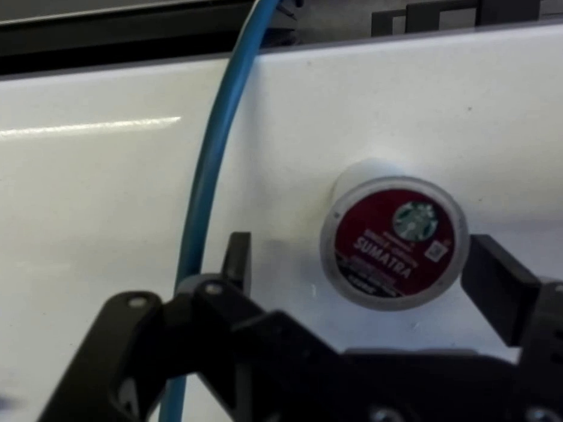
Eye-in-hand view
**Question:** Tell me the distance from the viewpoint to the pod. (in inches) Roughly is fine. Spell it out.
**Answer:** six inches

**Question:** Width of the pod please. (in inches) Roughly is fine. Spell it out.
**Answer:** two inches

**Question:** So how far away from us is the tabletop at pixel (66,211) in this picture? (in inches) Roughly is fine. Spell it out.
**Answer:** eight inches

